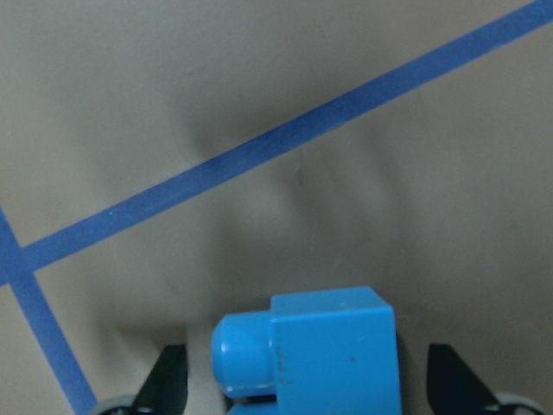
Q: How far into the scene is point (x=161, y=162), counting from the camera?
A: Depth: 14.9 cm.
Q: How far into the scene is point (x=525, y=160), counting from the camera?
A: Depth: 15.2 cm.
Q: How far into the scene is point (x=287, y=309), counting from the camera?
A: Depth: 12.8 cm.
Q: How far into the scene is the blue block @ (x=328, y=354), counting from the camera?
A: Depth: 11.8 cm.
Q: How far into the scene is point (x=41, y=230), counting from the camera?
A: Depth: 14.9 cm.
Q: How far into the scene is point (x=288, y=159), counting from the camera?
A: Depth: 15.0 cm.
